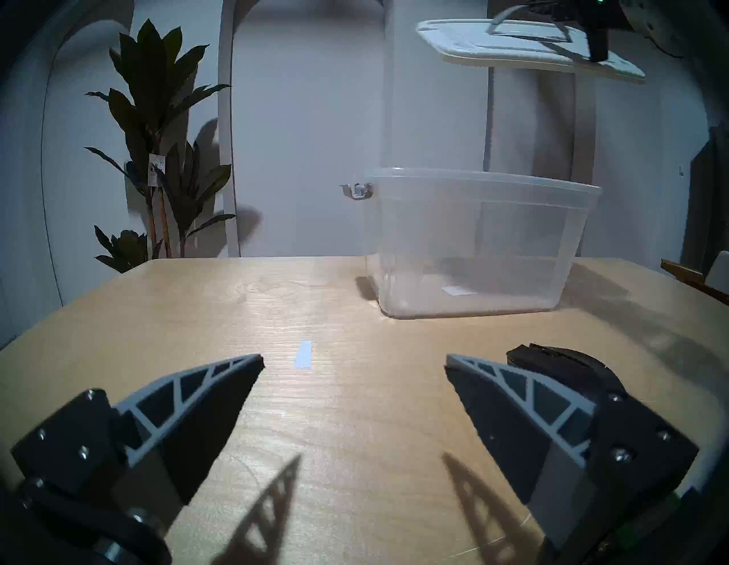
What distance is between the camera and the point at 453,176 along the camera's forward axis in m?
0.254

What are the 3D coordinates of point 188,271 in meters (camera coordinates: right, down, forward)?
(-0.308, -0.017, 0.474)

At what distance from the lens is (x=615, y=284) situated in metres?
0.452

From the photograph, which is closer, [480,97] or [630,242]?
[480,97]

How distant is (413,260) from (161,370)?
258mm

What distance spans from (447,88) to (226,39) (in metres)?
1.116

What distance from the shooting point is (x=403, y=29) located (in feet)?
3.735

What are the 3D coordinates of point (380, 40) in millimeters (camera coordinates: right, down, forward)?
(105, -1267, 1287)

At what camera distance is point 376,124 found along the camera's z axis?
1.415 meters

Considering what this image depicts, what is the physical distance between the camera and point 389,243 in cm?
28.5

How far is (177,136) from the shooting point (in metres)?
1.137

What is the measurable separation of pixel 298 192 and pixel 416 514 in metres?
1.532

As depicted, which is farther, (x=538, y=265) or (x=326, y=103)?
(x=326, y=103)

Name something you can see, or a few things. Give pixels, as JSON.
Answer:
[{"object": "white lid", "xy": [512, 47]}, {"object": "clear storage container", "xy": [473, 244]}]

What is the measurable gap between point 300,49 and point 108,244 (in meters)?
1.292

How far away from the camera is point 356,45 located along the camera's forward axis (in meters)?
1.283

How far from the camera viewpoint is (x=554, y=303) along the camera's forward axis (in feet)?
1.117

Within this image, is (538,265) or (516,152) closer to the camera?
(538,265)
